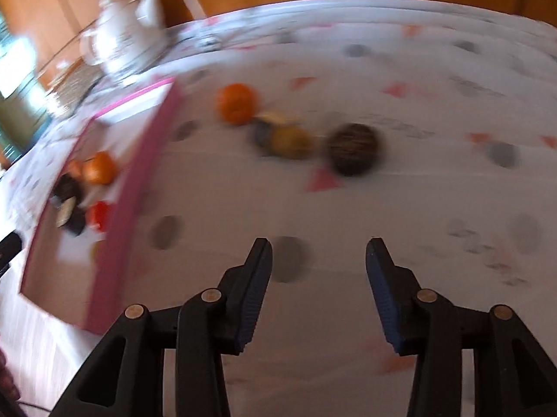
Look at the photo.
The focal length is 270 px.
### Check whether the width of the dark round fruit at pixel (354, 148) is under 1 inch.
Nope

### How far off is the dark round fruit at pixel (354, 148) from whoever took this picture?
7.1 inches

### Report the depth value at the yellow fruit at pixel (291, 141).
7.6 inches

